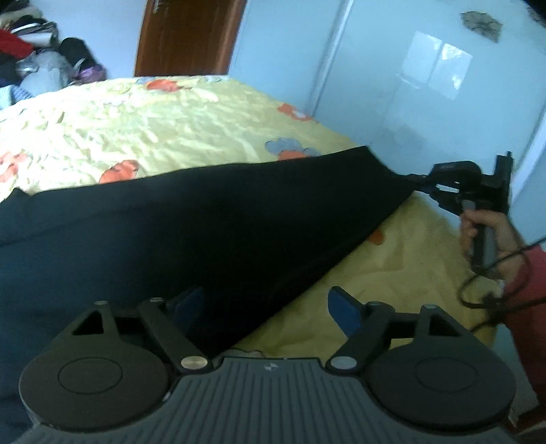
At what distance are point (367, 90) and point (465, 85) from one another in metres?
0.34

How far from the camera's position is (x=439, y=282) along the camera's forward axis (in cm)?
24.3

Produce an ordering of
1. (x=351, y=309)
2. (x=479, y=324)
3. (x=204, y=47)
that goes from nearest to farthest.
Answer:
(x=351, y=309)
(x=479, y=324)
(x=204, y=47)

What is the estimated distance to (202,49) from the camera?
6.746 feet

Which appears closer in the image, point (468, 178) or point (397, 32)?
point (468, 178)

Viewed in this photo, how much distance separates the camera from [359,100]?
0.75m

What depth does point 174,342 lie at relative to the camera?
69 millimetres

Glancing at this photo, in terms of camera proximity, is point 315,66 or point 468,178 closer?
point 468,178

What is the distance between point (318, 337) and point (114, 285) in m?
0.14

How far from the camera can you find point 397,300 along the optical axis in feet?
0.68

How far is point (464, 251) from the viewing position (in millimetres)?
275

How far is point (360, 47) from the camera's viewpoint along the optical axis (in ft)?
2.21

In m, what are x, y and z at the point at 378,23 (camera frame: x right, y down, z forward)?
(0.358, -0.689, 0.582)

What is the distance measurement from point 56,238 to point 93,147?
0.551ft

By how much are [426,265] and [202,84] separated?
0.63 metres

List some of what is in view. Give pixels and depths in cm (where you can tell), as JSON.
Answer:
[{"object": "shiny wardrobe door", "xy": [426, 88], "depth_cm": 55.7}, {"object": "yellow sheet", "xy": [190, 130], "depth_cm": 35.1}, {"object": "sleeve", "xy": [527, 332]}, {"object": "pants", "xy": [190, 232]}, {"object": "brown wooden door", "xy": [185, 36], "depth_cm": 184.4}, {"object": "bed sheet", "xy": [143, 120], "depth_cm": 34.4}]

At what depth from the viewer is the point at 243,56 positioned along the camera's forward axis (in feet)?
3.95

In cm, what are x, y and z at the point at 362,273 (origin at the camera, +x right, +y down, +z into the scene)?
(8.5, 4.1, 22.6)
